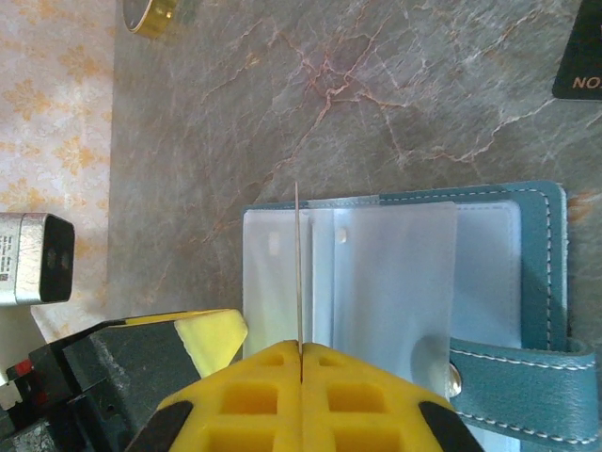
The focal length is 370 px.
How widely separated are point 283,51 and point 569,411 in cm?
19.3

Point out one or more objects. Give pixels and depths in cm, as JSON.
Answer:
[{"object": "open card holder", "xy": [536, 273], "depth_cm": 9.6}]

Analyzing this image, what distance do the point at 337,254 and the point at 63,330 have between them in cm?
56.3

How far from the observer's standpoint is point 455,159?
0.121 m

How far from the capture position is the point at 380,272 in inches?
4.56

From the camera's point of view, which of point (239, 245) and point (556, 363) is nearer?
point (556, 363)

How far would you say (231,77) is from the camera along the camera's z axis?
244 mm

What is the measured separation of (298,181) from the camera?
18.4cm

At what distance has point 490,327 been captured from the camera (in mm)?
101

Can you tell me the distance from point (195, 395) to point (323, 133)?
131mm

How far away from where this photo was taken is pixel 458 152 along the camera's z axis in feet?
0.395

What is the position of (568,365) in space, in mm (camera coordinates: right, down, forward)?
(58, 31, 80)

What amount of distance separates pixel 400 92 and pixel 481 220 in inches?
2.51

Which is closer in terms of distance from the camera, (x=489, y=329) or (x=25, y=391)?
(x=489, y=329)

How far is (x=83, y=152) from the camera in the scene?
1.863 feet

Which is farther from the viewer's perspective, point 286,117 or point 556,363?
point 286,117

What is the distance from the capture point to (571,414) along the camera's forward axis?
0.079 metres

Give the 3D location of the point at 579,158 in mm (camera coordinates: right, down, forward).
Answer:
(71, -17, 95)
